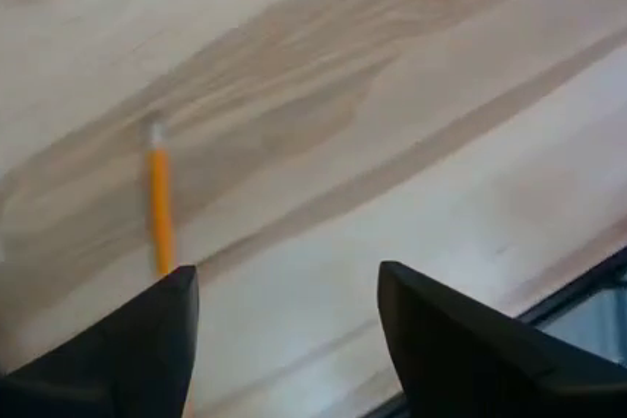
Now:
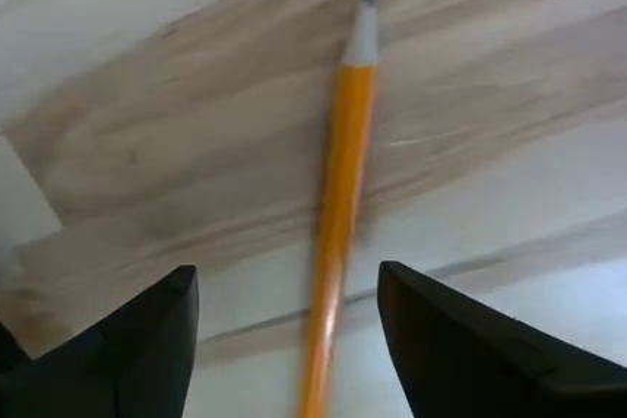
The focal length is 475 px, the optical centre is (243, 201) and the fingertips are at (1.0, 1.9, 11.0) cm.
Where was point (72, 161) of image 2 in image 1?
[11, 215]
